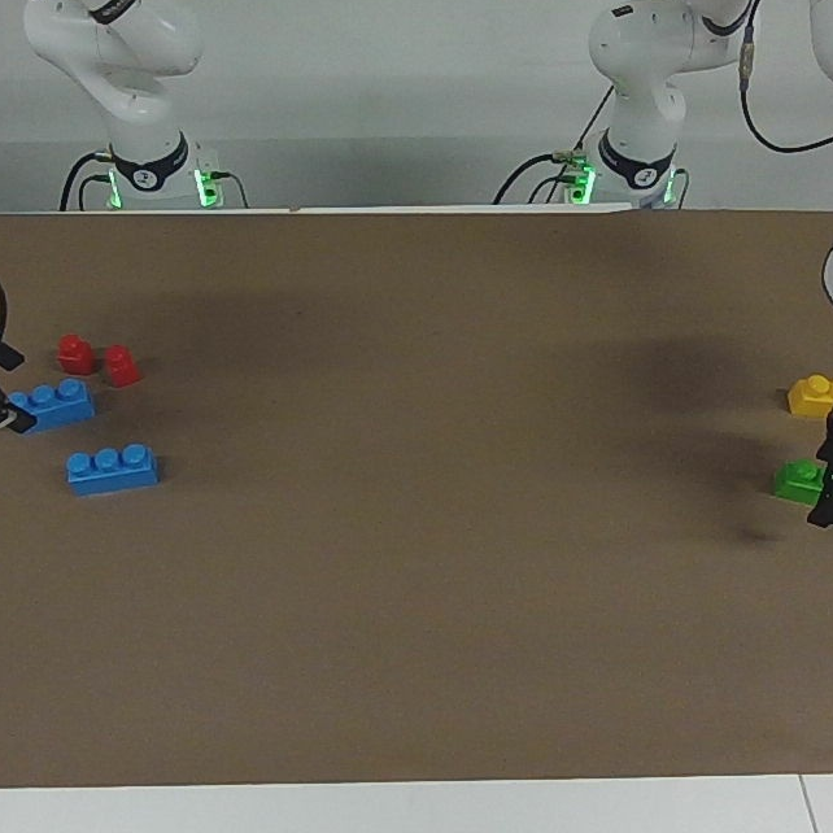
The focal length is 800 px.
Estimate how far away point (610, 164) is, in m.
1.325
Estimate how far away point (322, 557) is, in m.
0.918
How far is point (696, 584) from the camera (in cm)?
90.4
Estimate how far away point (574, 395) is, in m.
1.050
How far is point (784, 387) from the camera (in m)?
1.059
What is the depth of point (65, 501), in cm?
94.7
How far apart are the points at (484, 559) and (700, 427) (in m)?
0.337
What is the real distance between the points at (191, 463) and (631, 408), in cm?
56.8
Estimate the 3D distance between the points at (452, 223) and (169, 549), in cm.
63.8
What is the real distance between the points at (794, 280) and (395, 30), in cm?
97.5
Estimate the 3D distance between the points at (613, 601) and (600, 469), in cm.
16.7
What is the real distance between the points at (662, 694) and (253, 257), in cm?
79.0
